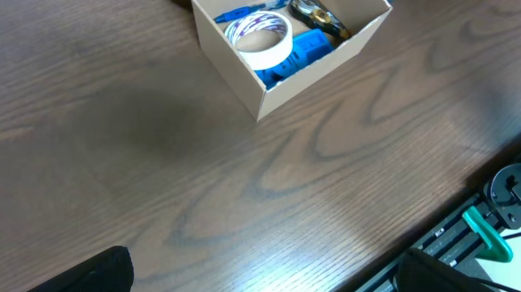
Prompt: Estimate the straight-line distance from the gripper tips to the tape roll. (in cm)
Response: 38.3 cm.

